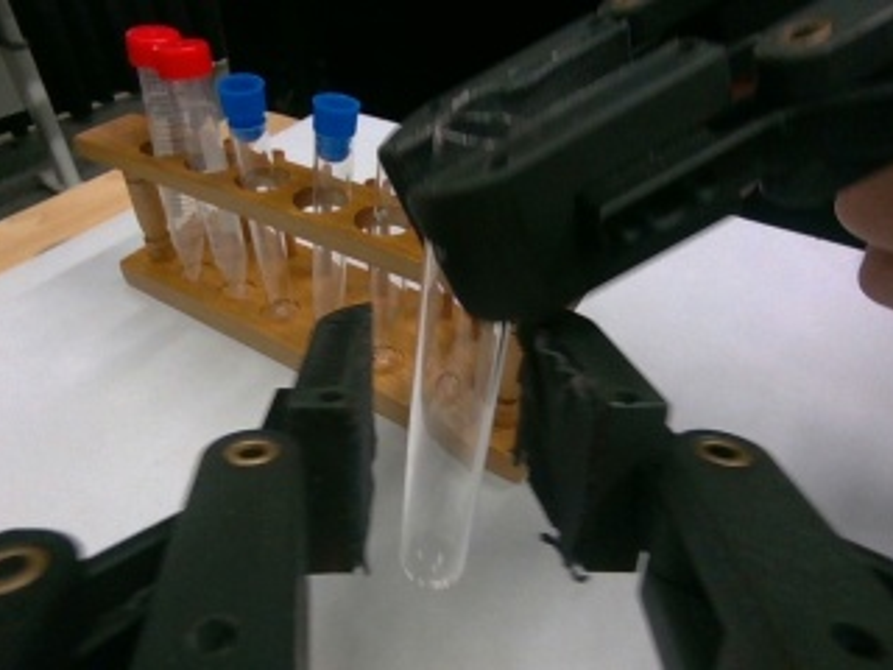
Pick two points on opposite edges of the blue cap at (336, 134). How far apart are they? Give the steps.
True span ≈ 2.3 cm
Edge pixels: (336, 93), (336, 160)
Span in the image = 160 − 93 = 67 px
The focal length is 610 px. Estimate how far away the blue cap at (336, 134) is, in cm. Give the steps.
Depth = focal length × true span ÷ span in the image = 610 × 2.3 ÷ 67 = 20.9 cm
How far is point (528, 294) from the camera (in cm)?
8.4
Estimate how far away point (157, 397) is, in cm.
27.4
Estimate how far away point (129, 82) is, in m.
2.157
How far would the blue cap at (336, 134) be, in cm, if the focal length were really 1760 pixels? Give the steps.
Depth = focal length × true span ÷ span in the image = 1760 × 2.3 ÷ 67 = 60.4 cm
